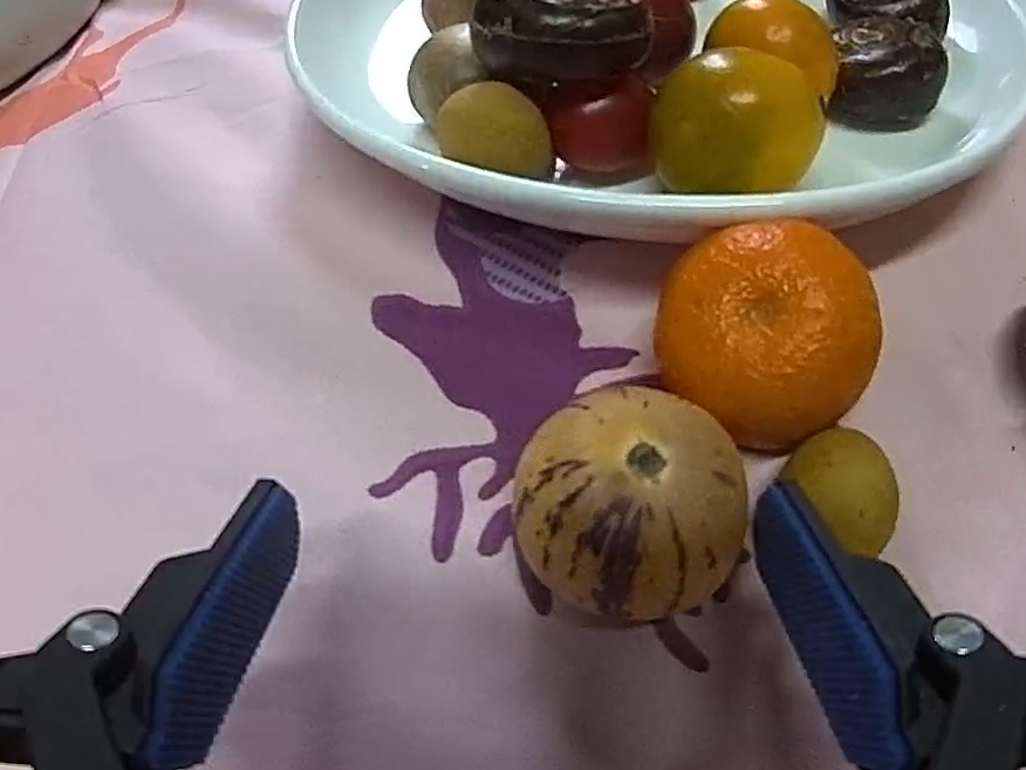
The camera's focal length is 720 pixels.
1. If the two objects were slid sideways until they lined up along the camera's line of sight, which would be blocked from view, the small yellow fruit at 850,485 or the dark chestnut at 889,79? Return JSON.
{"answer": "the dark chestnut"}
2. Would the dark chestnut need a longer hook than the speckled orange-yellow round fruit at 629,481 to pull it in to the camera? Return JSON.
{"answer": "yes"}
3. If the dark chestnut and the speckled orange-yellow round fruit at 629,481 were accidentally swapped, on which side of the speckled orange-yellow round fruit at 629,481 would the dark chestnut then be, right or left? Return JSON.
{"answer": "left"}
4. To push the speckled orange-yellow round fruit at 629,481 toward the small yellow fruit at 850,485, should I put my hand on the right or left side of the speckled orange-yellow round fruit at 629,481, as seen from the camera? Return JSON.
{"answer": "left"}
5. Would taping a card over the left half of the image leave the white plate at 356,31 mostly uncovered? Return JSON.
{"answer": "no"}
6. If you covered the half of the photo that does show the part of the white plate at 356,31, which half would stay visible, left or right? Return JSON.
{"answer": "right"}
